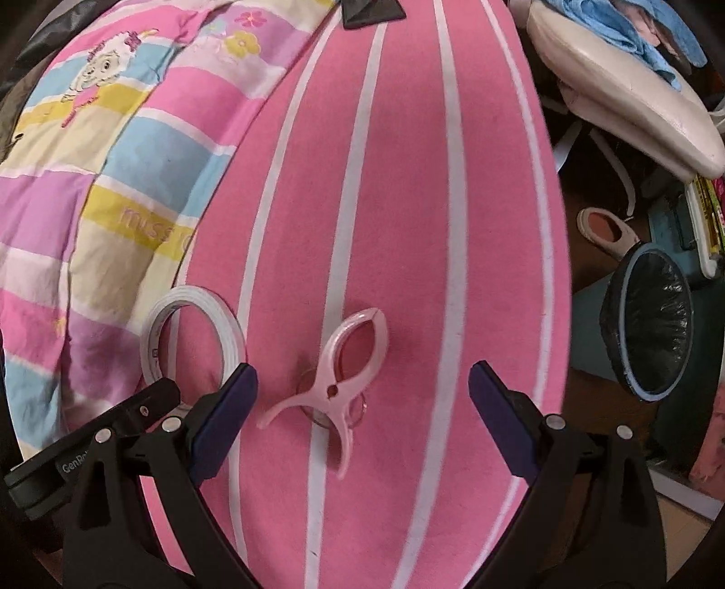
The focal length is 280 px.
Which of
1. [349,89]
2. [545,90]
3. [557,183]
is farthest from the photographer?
[545,90]

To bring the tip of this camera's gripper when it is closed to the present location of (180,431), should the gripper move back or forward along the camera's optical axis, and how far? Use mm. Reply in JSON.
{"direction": "back", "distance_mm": 66}

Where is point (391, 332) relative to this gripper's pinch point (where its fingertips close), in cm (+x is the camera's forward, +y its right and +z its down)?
(2.1, 1.4, -1.3)

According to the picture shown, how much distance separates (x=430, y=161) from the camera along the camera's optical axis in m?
0.165

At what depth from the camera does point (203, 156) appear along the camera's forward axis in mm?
194

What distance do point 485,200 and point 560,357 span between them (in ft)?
0.378

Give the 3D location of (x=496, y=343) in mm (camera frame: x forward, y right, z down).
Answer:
(143, 75, 30)

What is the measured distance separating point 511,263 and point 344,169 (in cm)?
12.3

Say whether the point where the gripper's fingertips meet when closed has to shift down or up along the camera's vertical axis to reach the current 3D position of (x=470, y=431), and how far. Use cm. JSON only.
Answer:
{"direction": "down", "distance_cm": 4.4}

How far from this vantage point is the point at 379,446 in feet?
0.462

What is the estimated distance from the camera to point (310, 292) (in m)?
0.164

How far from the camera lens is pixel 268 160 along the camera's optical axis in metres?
0.192

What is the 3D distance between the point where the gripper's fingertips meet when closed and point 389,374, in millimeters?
24

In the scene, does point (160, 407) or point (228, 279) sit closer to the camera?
point (160, 407)

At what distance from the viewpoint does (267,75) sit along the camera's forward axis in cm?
20.3

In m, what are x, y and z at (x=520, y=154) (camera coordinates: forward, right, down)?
(0.159, 0.112, -0.096)

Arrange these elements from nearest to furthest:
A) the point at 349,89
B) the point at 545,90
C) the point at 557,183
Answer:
the point at 557,183, the point at 349,89, the point at 545,90

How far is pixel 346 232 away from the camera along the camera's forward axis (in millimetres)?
165

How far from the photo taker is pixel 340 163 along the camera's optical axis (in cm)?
17.7

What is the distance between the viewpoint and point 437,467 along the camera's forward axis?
134 millimetres

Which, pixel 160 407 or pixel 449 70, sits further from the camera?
pixel 449 70

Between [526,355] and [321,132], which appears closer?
[526,355]

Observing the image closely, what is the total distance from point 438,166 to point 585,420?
776 millimetres

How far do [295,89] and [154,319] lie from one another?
9.18 inches

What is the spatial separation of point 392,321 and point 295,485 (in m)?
0.125

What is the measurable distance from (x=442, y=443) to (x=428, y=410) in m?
0.023

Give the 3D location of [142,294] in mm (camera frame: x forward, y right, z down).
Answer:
(184, -189, 4)
